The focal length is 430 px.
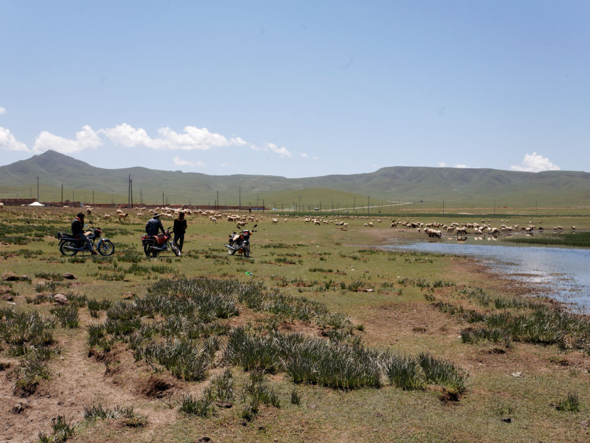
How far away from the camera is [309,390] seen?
649cm

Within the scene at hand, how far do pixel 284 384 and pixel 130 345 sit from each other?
315 cm

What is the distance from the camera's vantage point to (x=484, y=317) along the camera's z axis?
36.5 ft

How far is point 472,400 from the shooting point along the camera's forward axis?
21.0 feet

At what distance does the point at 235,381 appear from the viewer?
6697mm

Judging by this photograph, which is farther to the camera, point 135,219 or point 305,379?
point 135,219

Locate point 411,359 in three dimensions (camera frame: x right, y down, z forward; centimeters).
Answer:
(207, 244, 764)

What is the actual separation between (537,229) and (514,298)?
5540 cm

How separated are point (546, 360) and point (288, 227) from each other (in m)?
46.9

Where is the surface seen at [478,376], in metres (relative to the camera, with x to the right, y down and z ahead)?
(3.17, 2.68, 7.48)

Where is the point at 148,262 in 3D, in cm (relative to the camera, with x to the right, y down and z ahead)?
(-671, 189, 1963)

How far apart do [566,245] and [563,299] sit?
27334 mm

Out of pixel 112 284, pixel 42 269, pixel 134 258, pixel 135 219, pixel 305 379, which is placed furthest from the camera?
pixel 135 219

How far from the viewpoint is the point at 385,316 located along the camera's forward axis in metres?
11.7

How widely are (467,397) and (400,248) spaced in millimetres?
28773

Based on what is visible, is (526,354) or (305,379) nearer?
(305,379)

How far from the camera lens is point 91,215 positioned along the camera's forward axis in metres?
54.5

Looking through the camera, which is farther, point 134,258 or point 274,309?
point 134,258

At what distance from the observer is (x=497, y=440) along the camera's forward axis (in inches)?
204

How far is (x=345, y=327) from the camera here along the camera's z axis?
10.3 m

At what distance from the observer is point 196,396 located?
6152 mm

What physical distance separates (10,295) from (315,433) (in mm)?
10088

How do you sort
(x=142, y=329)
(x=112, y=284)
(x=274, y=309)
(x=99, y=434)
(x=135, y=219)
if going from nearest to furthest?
(x=99, y=434) < (x=142, y=329) < (x=274, y=309) < (x=112, y=284) < (x=135, y=219)
